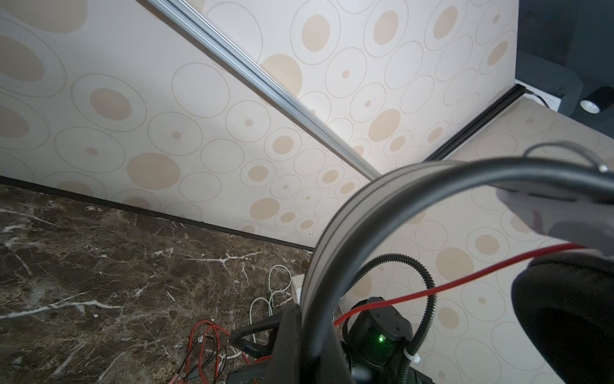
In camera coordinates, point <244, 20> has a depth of 37.2 cm.
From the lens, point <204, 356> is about 43.4 cm away.
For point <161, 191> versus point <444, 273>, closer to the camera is point <161, 191>.
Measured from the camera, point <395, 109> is 62.3 cm away.
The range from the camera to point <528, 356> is 56.2 cm.
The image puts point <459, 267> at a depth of 70.7 cm.
